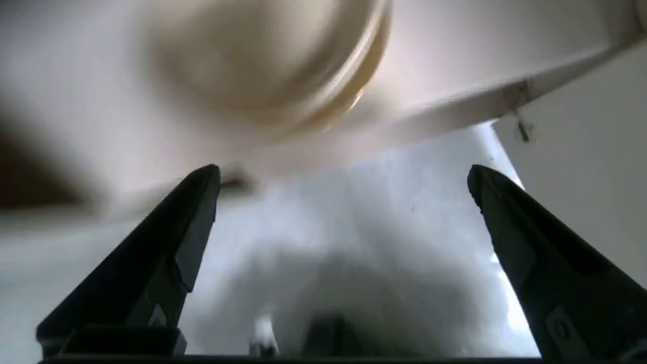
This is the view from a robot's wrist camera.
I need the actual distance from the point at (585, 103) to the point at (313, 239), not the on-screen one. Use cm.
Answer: ~52.7 cm
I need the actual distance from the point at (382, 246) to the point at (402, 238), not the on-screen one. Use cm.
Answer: ~4.3 cm
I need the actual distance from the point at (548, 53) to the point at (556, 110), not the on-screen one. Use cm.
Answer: ~9.4 cm
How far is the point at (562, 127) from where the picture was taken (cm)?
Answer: ~28.6 cm
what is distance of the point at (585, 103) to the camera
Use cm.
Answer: ~24.1 cm
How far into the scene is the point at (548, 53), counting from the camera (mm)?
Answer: ~213 mm
